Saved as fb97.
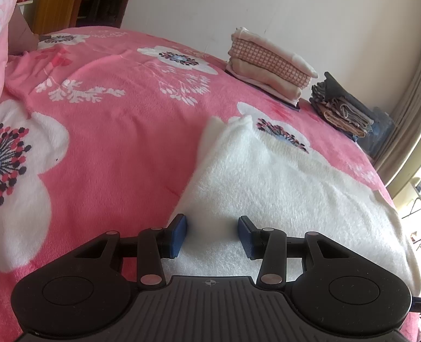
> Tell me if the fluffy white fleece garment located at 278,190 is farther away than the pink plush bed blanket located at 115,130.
Nope.
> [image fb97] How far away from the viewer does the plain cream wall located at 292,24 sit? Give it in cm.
The distance from the camera to the plain cream wall located at 292,24 is 115.6 cm.
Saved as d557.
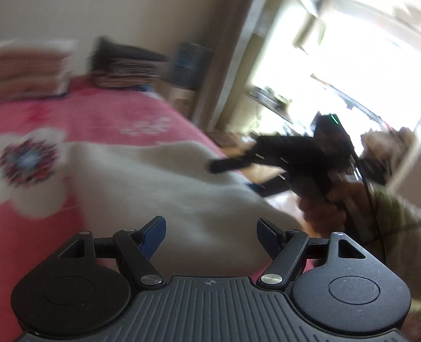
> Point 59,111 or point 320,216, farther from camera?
Ranking point 59,111 and point 320,216 by depth, the farther comes out as point 59,111.
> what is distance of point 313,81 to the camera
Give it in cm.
In camera coordinates, point 313,81 has a depth of 244.7 cm.
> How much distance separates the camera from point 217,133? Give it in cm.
The depth of point 217,133 is 196.4 cm.
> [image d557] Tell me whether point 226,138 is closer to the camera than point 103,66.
Nope.
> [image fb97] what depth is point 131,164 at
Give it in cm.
The distance between the lens and point 131,164 is 19.5 cm.
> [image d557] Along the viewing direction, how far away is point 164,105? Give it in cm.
The range from the camera to point 164,105 is 63.3 cm.
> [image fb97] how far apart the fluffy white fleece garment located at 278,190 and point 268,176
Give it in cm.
The direct distance between the fluffy white fleece garment located at 278,190 and point 268,176 works out to 1.9 cm.
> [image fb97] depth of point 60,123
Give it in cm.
Point 60,123 sits 19.5 cm from the camera.
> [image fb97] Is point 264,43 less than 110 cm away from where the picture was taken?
Yep.
